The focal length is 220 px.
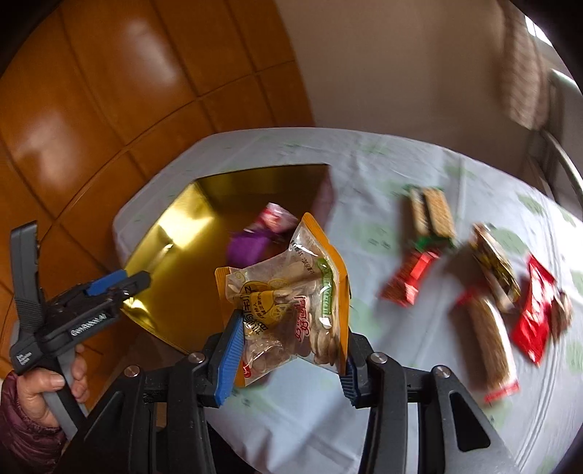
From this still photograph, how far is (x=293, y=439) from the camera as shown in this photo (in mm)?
143

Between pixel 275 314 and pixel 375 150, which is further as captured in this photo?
pixel 375 150

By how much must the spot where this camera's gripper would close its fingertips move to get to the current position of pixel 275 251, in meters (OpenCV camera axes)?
(-0.014, -0.041, 0.131)

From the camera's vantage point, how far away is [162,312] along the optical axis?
0.276m

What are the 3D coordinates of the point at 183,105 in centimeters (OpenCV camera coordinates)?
(-43.2, -62.4, 71.1)

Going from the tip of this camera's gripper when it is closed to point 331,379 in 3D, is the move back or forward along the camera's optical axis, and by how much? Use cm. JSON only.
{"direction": "forward", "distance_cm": 4.1}

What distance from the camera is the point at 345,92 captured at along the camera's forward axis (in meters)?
1.067

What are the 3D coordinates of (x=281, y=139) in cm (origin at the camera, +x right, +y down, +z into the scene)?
(-1.3, -28.9, 50.8)

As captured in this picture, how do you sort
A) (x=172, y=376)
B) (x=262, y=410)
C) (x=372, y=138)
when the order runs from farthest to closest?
(x=372, y=138), (x=262, y=410), (x=172, y=376)

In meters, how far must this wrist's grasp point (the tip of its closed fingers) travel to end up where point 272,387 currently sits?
0.098

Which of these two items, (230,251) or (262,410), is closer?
(262,410)

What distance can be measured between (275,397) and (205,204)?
368mm

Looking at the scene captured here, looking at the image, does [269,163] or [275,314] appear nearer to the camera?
[275,314]

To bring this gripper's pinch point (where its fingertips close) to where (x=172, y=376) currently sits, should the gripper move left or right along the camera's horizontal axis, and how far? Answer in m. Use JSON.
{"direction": "left", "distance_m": 0.041}

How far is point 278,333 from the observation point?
10.6 cm

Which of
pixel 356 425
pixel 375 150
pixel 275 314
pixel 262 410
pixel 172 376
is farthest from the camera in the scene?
pixel 375 150

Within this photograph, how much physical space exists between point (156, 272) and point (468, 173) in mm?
554

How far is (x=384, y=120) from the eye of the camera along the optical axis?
107.0 cm

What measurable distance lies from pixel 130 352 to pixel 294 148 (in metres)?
1.223

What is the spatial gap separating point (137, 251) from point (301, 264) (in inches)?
12.77

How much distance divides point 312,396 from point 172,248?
0.324m

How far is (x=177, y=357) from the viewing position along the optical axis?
230mm

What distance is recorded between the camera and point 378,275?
218 mm

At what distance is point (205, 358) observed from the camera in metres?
0.077

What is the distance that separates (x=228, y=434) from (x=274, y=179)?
0.341 m

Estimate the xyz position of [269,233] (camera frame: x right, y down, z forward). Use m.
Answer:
(-0.021, -0.026, 0.269)

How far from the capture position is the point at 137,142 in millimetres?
638
